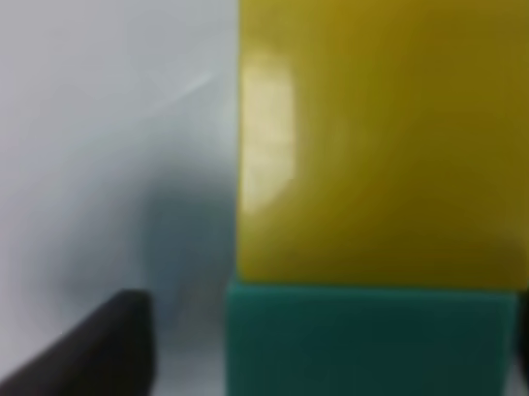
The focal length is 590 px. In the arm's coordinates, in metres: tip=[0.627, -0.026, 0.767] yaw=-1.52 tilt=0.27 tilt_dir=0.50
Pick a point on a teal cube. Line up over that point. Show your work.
Teal cube: at (368, 338)
Spot straight below the gripper: (324, 311)
Error right in the image ≈ 0.008 m
Error up in the image ≈ 0.006 m, after correcting for the viewing angle (in raw pixels, the point is below the landing spot)
Image right, in the arm's axes = (cos(yaw), sin(yaw)) = (cos(-1.52), sin(-1.52)) = (0.051, -0.999)
Image up, in the arm's axes = (-sin(yaw), cos(yaw)) = (0.999, 0.051)
Move = error right * image right + error up * image up = 0.008 * (0.051, -0.999) + 0.006 * (0.999, 0.051) = (0.006, -0.008) m
Goal = tip + move = (0.627, -0.026) + (0.006, -0.008) = (0.633, -0.034) m
Length of the move = sqrt(0.006^2 + (-0.008)^2) = 0.010 m
Lined up before moving (within 0.02 m)? 0.010 < 0.02, so yes
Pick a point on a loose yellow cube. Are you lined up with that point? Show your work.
Loose yellow cube: at (397, 135)
Spot straight below the gripper: (324, 311)
Error right in the image ≈ 0.012 m
Error up in the image ≈ 0.039 m
Image right, in the arm's axes = (cos(yaw), sin(yaw)) = (cos(-1.52), sin(-1.52)) = (0.051, -0.999)
Image up, in the arm's axes = (-sin(yaw), cos(yaw)) = (0.999, 0.051)
Move = error right * image right + error up * image up = 0.012 * (0.051, -0.999) + 0.039 * (0.999, 0.051) = (0.040, -0.010) m
Goal = tip + move = (0.627, -0.026) + (0.040, -0.010) = (0.667, -0.036) m
Length of the move = sqrt(0.040^2 + (-0.010)^2) = 0.041 m
Lined up (within 0.02 m)? 0.041 >= 0.02, so no
